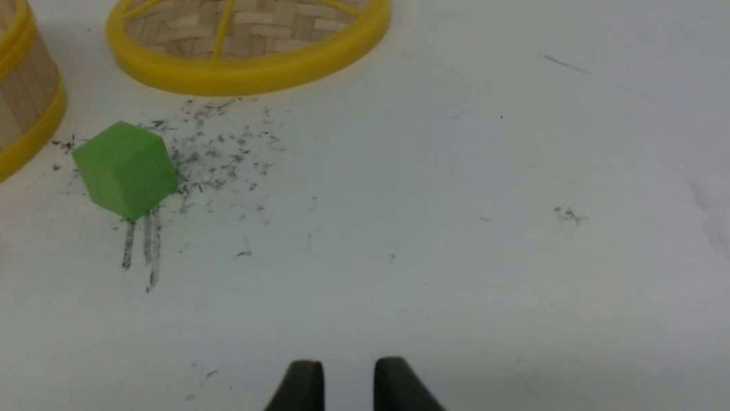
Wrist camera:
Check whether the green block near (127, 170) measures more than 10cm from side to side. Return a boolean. false
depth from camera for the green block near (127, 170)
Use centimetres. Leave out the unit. 31.1
